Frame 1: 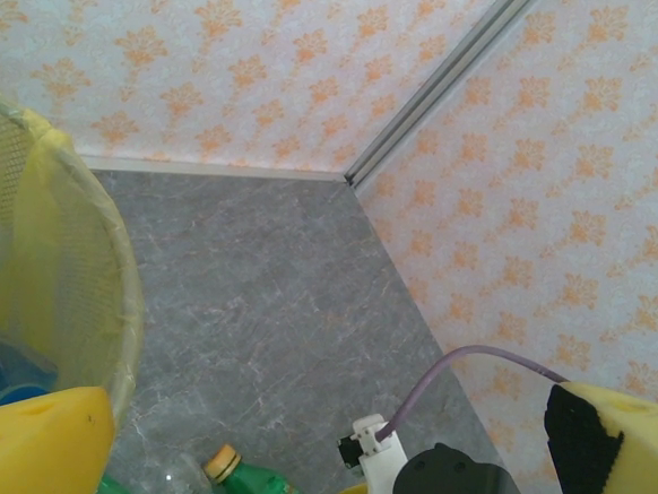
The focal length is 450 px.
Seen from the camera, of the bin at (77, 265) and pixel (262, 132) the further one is pixel (262, 132).
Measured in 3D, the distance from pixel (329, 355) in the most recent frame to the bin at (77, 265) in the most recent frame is 43.0 cm.
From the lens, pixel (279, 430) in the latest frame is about 50.6 cm away.
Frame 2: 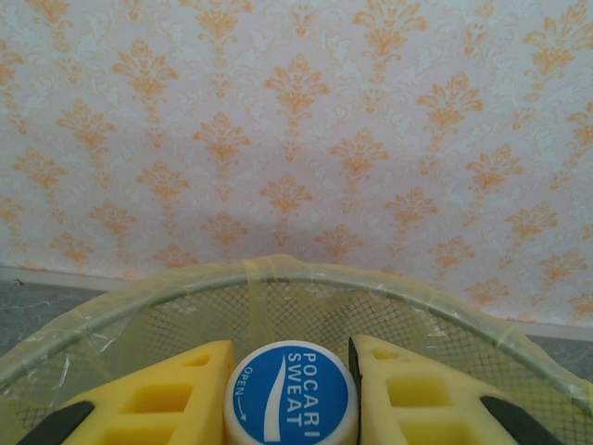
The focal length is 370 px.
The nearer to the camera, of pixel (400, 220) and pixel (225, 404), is pixel (225, 404).
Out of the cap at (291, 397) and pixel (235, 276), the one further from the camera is pixel (235, 276).
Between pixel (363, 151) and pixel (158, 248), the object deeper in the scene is pixel (158, 248).
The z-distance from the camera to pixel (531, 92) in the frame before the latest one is 68.7 cm.
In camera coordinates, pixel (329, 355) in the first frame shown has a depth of 61.0 cm.
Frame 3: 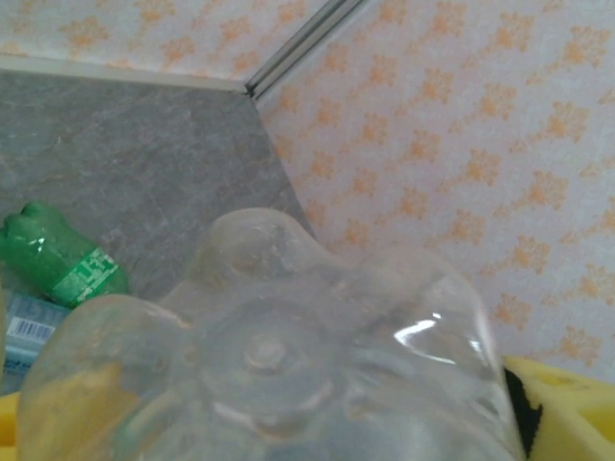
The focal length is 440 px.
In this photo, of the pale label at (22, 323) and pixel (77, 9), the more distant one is pixel (77, 9).
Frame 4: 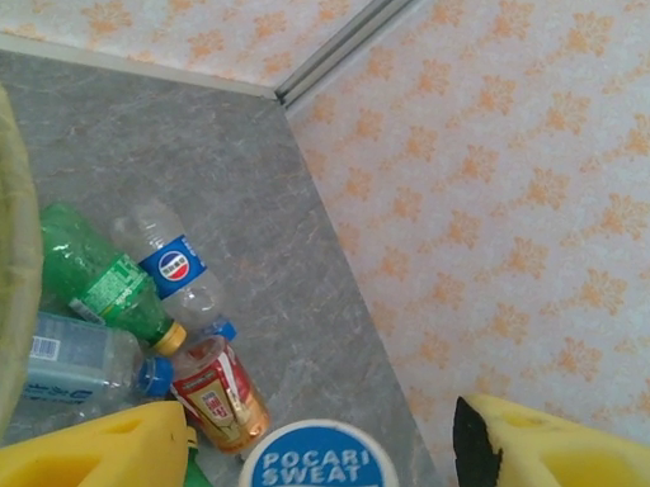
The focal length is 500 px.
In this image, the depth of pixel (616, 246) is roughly 60.1 cm.
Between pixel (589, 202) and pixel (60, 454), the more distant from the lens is pixel (589, 202).
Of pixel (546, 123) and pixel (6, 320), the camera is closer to pixel (6, 320).
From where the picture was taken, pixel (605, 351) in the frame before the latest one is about 59.2 cm away.
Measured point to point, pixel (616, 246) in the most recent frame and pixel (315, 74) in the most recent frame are 50.1 cm apart.
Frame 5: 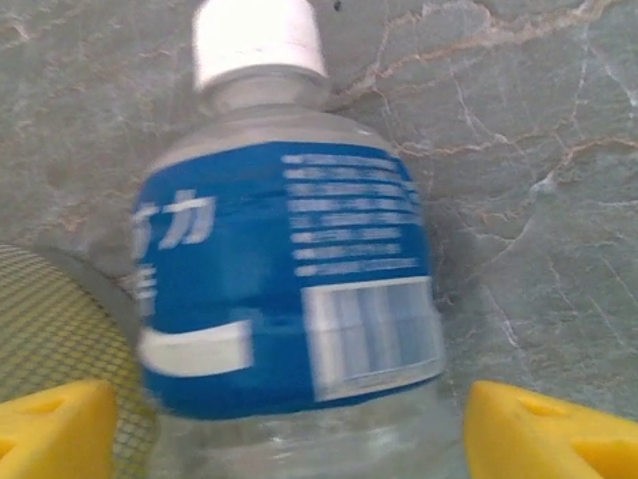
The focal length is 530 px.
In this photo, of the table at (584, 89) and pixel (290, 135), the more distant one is the table at (584, 89).
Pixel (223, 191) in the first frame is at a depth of 67.3 cm.
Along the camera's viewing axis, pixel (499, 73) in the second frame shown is 31.6 cm out.
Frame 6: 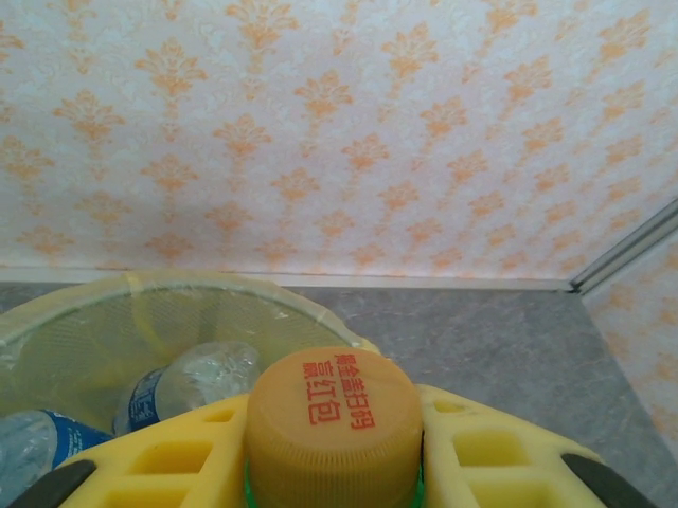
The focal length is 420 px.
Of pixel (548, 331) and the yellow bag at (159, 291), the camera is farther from pixel (548, 331).
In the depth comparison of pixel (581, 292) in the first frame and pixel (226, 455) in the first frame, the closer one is pixel (226, 455) in the first frame.
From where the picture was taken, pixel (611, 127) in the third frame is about 53.9 cm away.
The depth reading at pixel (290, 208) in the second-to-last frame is 8.7 cm.
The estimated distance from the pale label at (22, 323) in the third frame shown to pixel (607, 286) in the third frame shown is 66.5 cm.
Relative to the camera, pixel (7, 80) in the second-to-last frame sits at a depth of 22.0 cm.
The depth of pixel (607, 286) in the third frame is 57.5 cm.
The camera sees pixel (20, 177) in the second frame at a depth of 42.4 cm.
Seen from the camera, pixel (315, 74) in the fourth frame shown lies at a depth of 80.4 cm.
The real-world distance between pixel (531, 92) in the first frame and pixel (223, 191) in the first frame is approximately 49.9 cm.
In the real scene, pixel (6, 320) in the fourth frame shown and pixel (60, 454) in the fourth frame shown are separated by 7.5 cm, point to point.
